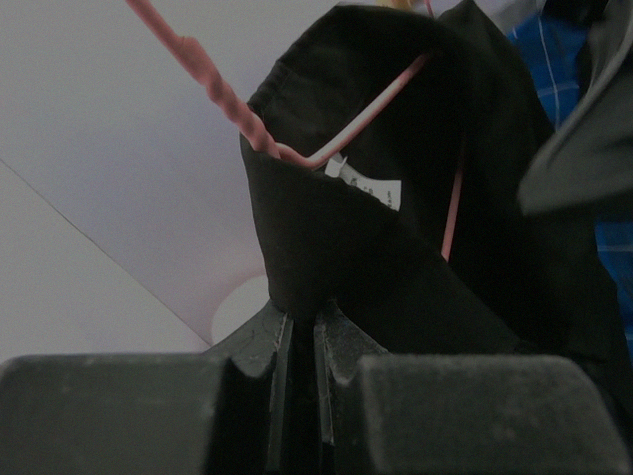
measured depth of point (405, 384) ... 3.3 centimetres
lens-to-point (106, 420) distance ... 3.1 centimetres
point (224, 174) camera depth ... 72.6 centimetres
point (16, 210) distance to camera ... 59.2 centimetres
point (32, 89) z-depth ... 60.7 centimetres
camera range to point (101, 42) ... 60.2 centimetres
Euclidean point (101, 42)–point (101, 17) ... 3.5 centimetres
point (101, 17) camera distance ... 59.0 centimetres
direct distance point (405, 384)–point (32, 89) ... 77.0 centimetres
